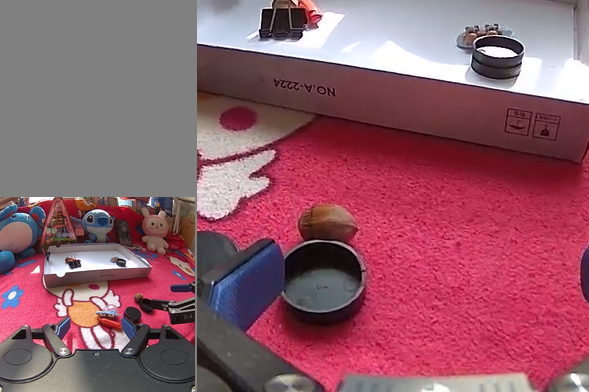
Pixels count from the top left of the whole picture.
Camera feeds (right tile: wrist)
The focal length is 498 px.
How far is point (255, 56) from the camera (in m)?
0.254
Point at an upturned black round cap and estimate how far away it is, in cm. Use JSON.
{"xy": [325, 279], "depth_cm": 17.7}
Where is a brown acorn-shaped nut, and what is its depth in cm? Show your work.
Pixel: (328, 223)
Endpoints: (298, 220), (357, 225)
Size in pixels = sqrt((357 - 298)^2 + (225 - 220)^2) = 59 px
Actual size ≈ 2.3 cm
Distance = focal length * actual size / size in pixels = 498 * 2.3 / 59 = 19.4 cm
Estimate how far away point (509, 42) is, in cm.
32.4
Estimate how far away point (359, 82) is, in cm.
24.7
